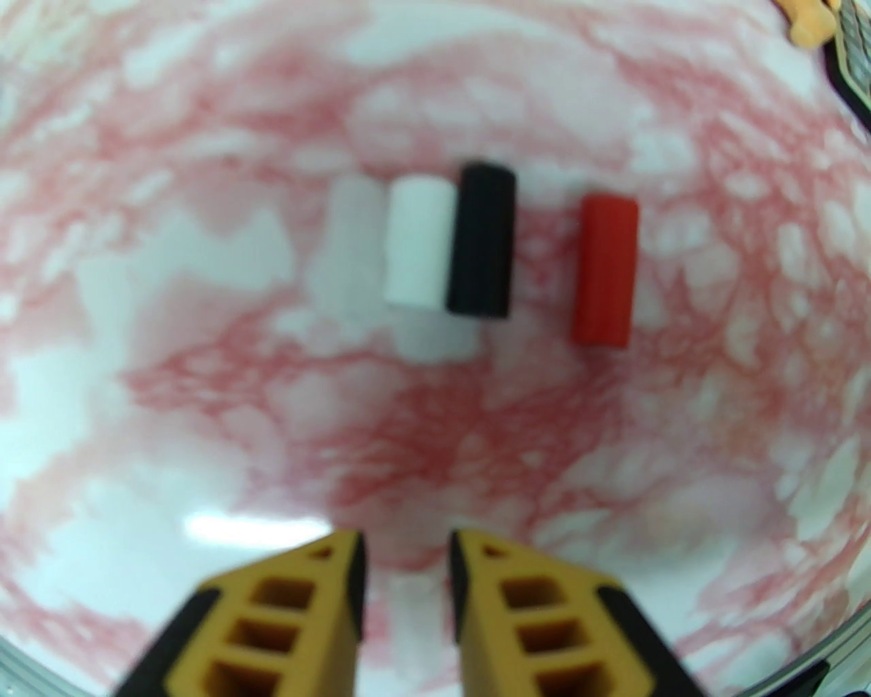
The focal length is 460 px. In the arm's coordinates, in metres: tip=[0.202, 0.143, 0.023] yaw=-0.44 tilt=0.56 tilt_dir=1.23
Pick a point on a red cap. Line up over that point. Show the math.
Red cap: pixel (603, 271)
Spot straight below the gripper: (423, 516)
Gap right in the image ≈ 0.044 m
Gap up in the image ≈ 0.063 m
Image right, in the arm's axes = (cos(yaw), sin(yaw)) = (cos(-0.44), sin(-0.44)) = (0.905, -0.426)
Image up, in the arm's axes = (-sin(yaw), cos(yaw)) = (0.426, 0.905)
Move = gap right × image right + gap up × image up = 0.044 × (0.905, -0.426) + 0.063 × (0.426, 0.905) = (0.067, 0.038) m
Goal = tip + move = (0.202, 0.143) + (0.067, 0.038) = (0.269, 0.181) m
Distance to move = √(0.067² + 0.038²) = 0.077 m
Already lined up (within 0.02 m)? 0.077 ≥ 0.02, so no
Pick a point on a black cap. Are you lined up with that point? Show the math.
Black cap: pixel (483, 240)
Spot straight below the gripper: (423, 516)
Gap right in the image ≈ 0.015 m
Gap up in the image ≈ 0.070 m
Image right, in the arm's axes = (cos(yaw), sin(yaw)) = (cos(-0.44), sin(-0.44)) = (0.905, -0.426)
Image up, in the arm's axes = (-sin(yaw), cos(yaw)) = (0.426, 0.905)
Move = gap right × image right + gap up × image up = 0.015 × (0.905, -0.426) + 0.070 × (0.426, 0.905) = (0.043, 0.057) m
Goal = tip + move = (0.202, 0.143) + (0.043, 0.057) = (0.245, 0.200) m
Distance to move = √(0.043² + 0.057²) = 0.071 m
Lined up (within 0.02 m)? 0.071 ≥ 0.02, so no
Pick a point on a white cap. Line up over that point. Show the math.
White cap: pixel (418, 246)
Spot straight below the gripper: (423, 516)
Gap right in the image ≈ -0.001 m
Gap up in the image ≈ 0.069 m
Image right, in the arm's axes = (cos(yaw), sin(yaw)) = (cos(-0.44), sin(-0.44)) = (0.905, -0.426)
Image up, in the arm's axes = (-sin(yaw), cos(yaw)) = (0.426, 0.905)
Move = gap right × image right + gap up × image up = -0.001 × (0.905, -0.426) + 0.069 × (0.426, 0.905) = (0.028, 0.063) m
Goal = tip + move = (0.202, 0.143) + (0.028, 0.063) = (0.230, 0.206) m
Distance to move = √(0.028² + 0.063²) = 0.069 m
Already lined up (within 0.02 m)? 0.069 ≥ 0.02, so no
